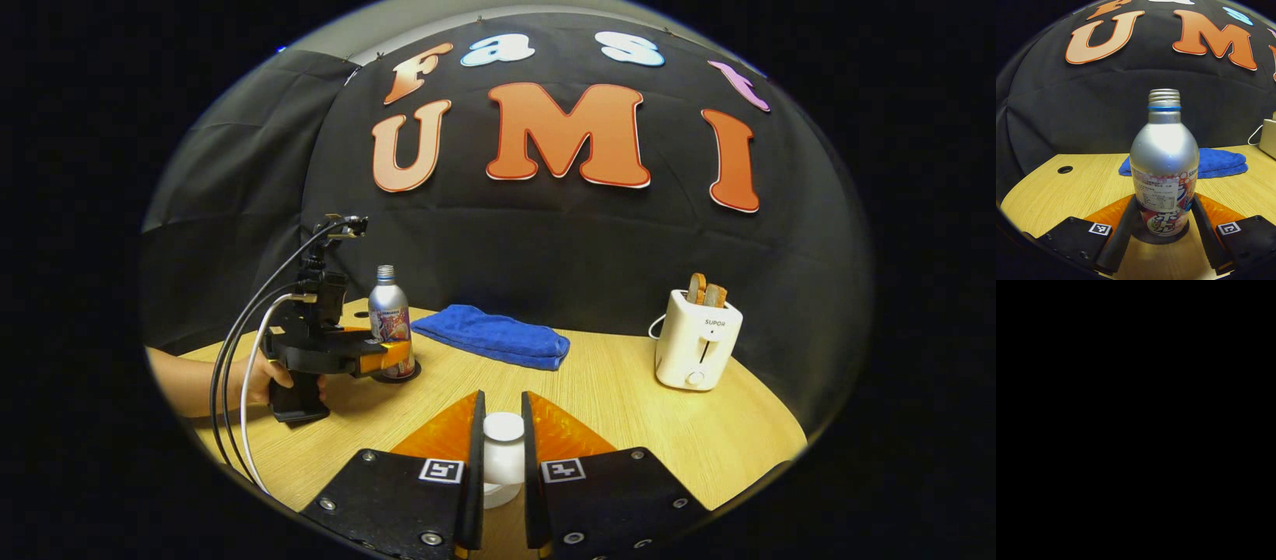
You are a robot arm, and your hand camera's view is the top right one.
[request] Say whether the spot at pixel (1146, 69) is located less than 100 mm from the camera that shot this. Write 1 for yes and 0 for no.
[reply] 0
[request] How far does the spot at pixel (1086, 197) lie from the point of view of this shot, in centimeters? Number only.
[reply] 21
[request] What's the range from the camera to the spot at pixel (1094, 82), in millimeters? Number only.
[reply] 316
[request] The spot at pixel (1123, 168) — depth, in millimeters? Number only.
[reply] 287
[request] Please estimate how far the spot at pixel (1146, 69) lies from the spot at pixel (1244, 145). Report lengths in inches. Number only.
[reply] 20
